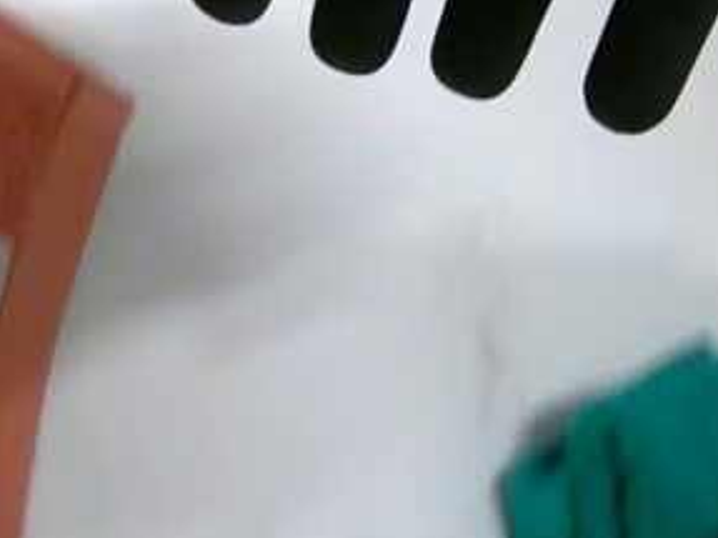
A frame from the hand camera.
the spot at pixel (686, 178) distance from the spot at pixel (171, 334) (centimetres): 32
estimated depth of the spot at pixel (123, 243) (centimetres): 25
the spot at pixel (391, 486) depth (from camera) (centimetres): 29
